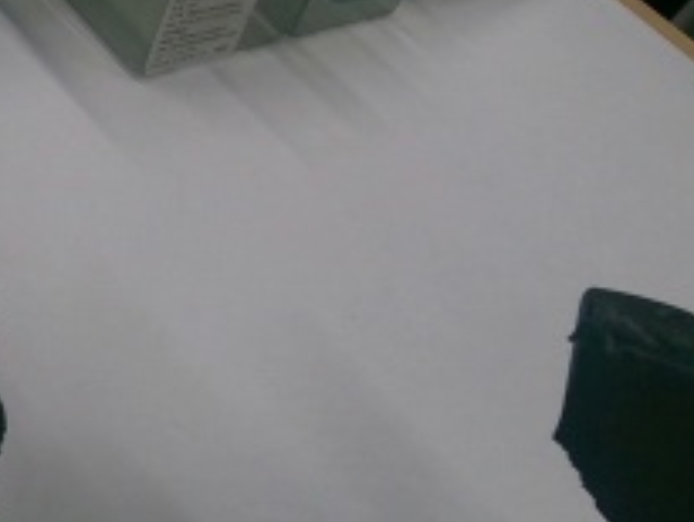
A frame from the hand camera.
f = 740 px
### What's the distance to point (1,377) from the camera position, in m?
0.124 meters

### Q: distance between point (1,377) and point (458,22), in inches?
9.5 inches

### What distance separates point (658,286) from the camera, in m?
0.252 meters

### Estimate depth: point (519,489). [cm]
17.0 centimeters

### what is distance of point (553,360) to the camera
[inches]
8.0 inches

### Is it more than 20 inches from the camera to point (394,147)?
no

